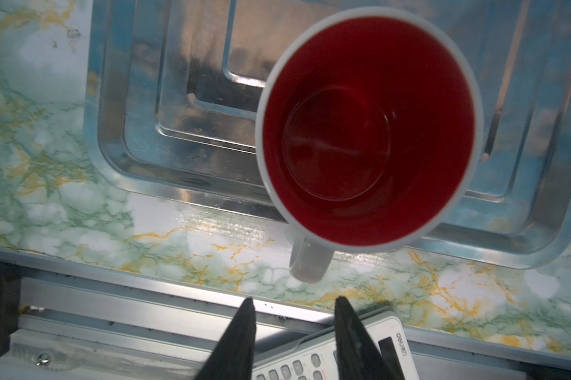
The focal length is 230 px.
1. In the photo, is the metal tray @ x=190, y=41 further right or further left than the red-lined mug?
left
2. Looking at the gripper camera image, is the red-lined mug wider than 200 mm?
no
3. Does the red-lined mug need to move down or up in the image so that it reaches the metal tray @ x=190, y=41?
up
